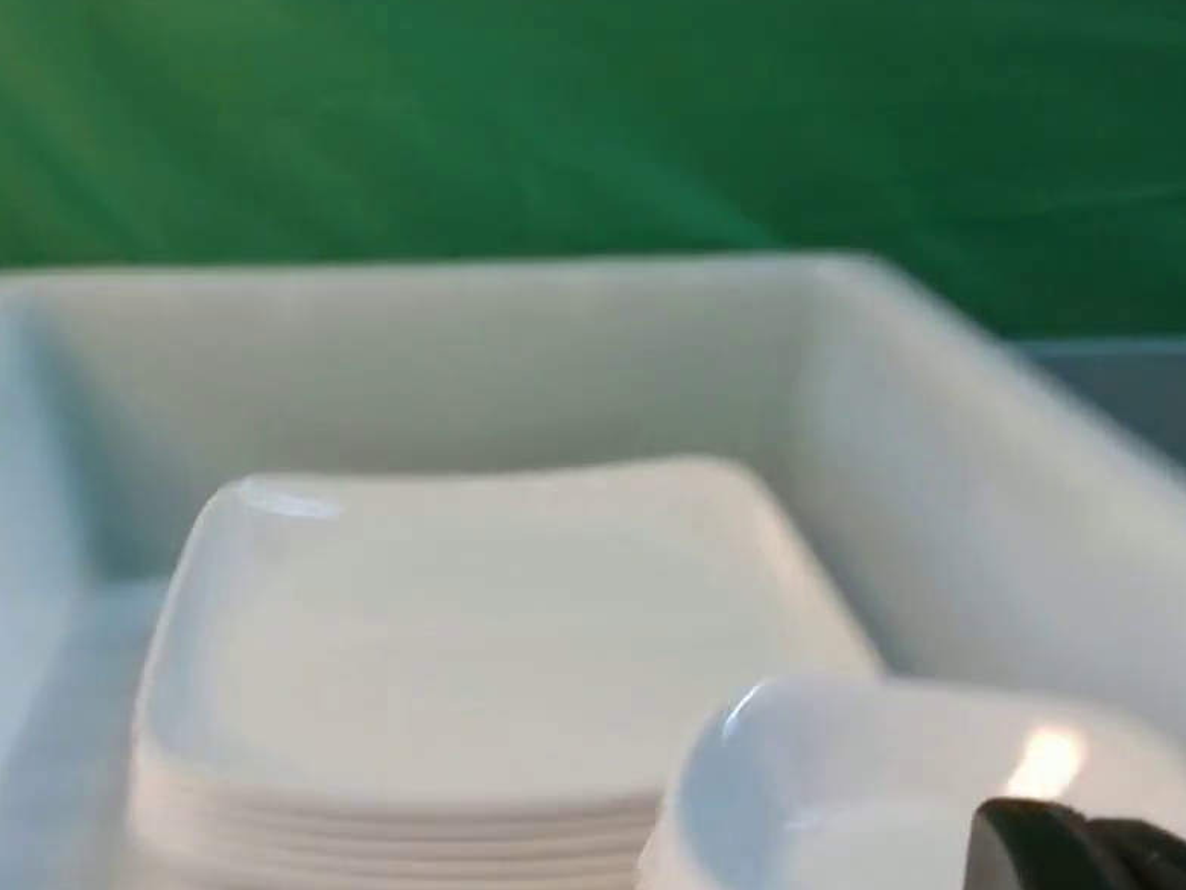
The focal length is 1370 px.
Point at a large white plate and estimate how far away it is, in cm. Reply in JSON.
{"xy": [453, 644], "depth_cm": 49.1}
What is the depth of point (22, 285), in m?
0.550
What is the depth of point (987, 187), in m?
0.658
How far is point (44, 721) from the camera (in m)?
0.499
